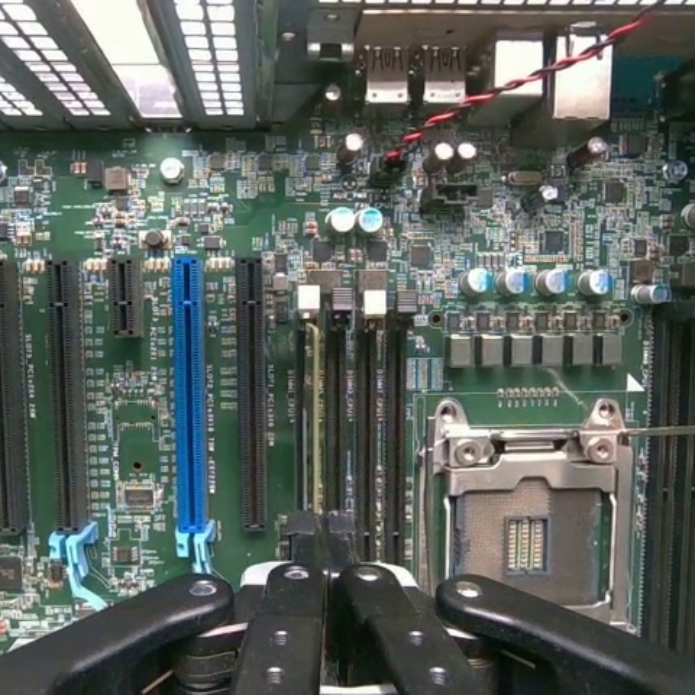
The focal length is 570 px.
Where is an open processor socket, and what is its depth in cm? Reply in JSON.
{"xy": [529, 529], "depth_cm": 20.0}
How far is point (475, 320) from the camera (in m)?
0.20
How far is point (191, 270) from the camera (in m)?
0.18
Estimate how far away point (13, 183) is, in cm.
18.9
